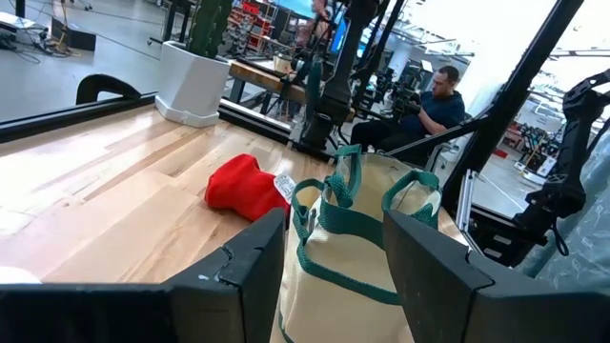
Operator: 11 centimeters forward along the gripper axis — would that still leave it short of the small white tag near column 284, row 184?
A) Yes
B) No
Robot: A) Yes
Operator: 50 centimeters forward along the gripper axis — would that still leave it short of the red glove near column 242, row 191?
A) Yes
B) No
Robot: B) No
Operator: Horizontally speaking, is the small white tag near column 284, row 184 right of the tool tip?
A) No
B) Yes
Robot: A) No
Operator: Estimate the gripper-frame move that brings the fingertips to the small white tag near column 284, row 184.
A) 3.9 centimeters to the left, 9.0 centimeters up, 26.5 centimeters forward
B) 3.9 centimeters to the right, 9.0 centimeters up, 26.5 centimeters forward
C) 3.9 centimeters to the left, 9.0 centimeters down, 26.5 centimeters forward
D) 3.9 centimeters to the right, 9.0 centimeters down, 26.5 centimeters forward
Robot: C) 3.9 centimeters to the left, 9.0 centimeters down, 26.5 centimeters forward
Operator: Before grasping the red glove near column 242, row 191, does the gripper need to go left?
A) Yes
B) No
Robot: A) Yes
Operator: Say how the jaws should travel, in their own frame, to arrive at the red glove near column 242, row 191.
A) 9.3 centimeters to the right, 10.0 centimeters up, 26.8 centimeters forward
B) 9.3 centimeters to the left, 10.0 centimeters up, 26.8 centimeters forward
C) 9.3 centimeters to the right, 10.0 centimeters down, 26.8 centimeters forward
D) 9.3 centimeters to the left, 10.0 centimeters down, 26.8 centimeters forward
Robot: D) 9.3 centimeters to the left, 10.0 centimeters down, 26.8 centimeters forward
